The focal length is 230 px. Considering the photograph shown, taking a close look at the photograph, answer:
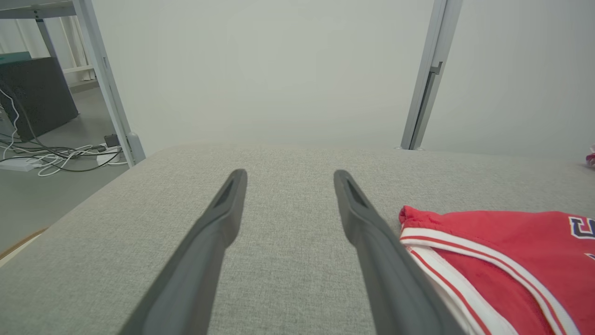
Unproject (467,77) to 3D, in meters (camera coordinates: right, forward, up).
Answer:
(0.489, 0.643, 0.229)

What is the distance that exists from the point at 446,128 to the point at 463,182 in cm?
46.7

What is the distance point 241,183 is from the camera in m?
0.094

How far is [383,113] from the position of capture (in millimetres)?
726

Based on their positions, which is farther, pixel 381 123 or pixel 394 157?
pixel 381 123

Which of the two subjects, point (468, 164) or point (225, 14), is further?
point (225, 14)

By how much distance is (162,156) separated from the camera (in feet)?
1.486

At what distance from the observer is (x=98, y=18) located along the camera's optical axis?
0.716 meters

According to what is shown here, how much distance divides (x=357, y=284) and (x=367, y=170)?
20.4cm

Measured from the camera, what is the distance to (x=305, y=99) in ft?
2.434

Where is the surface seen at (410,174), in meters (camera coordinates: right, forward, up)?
(0.178, 0.359, -0.026)

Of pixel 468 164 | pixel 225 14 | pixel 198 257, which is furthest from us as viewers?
pixel 225 14

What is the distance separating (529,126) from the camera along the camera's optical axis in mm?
680

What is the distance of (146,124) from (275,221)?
0.875 metres

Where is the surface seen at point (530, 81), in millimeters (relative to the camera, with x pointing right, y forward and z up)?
(660, 620, 216)

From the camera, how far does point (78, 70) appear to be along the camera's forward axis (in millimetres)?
2660

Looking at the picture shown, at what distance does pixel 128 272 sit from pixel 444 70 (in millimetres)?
809

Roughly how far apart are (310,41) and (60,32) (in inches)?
137.67

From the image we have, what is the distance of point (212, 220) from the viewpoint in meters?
0.074

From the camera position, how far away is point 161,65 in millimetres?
764

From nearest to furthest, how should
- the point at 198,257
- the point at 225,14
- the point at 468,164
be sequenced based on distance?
the point at 198,257 → the point at 468,164 → the point at 225,14

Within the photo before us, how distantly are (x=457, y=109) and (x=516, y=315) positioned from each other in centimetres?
68.1
